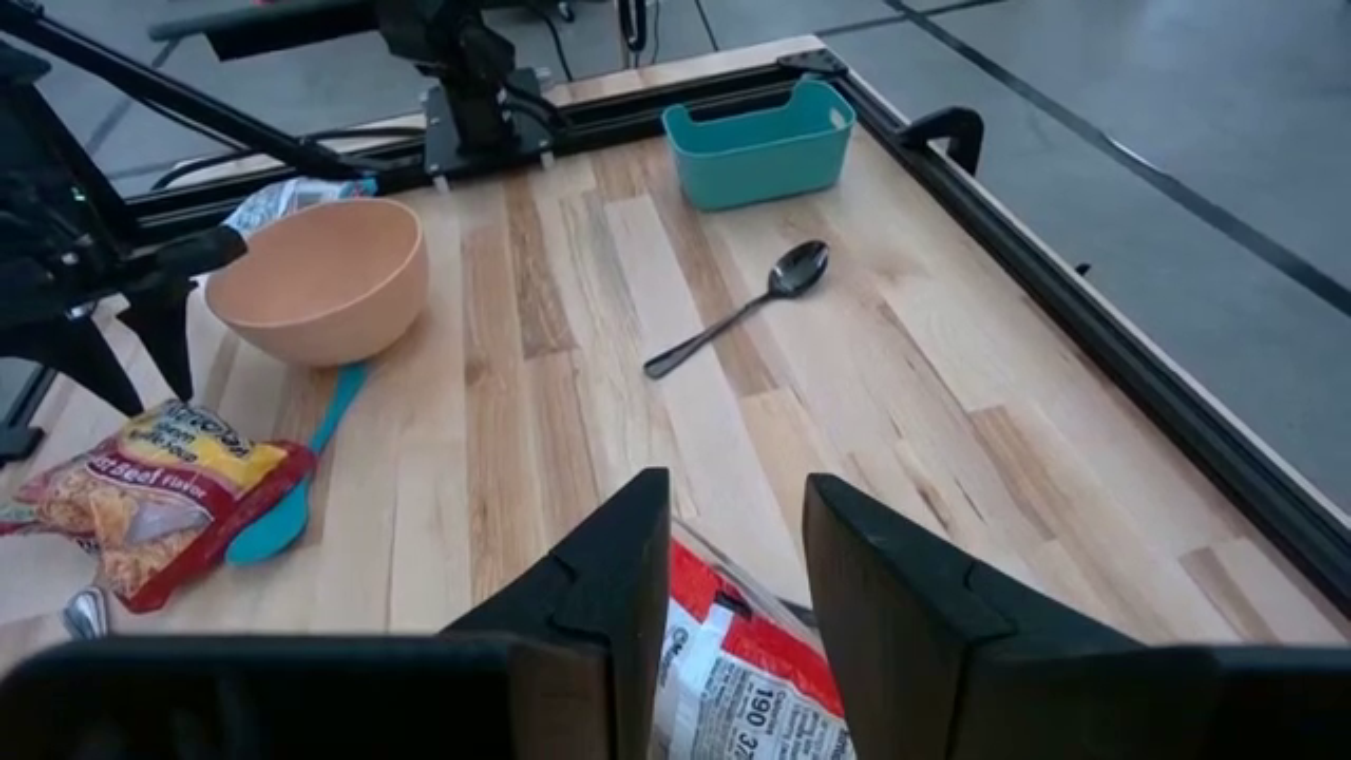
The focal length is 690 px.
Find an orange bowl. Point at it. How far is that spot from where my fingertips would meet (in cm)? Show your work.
Where the fingertips would meet: at (741, 499), depth ≈ 10.9 cm
Orange bowl: at (326, 286), depth ≈ 54.1 cm
Ahead = object depth - fingertip depth = 54.1 - 10.9 = 43.2 cm
Right of the fingertips ≈ -28.8 cm
Down from the fingertips ≈ -9.5 cm
Straight-line distance = √(ahead² + right² + down²) = √(43.2² + (-28.8)² + (-9.5)²) = 52.8 cm
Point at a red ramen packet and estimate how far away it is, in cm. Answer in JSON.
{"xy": [165, 488], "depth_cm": 38.0}
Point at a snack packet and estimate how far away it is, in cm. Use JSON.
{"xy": [748, 697], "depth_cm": 20.5}
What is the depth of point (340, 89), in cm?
293.6
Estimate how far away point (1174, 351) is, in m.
1.572
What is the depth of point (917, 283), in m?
0.506
